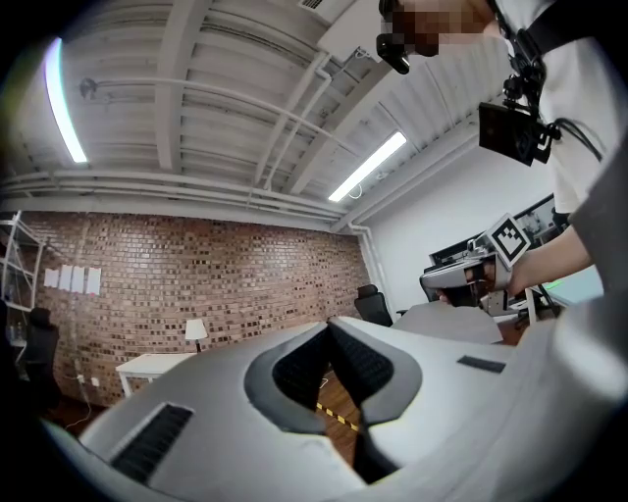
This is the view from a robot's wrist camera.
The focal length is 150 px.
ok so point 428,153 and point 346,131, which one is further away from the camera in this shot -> point 428,153
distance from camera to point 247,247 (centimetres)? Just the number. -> 183
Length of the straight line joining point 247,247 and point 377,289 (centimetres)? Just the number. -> 193
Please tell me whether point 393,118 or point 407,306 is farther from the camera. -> point 407,306
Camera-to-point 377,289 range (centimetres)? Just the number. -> 205
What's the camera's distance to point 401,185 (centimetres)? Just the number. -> 187
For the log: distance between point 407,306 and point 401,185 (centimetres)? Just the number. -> 206
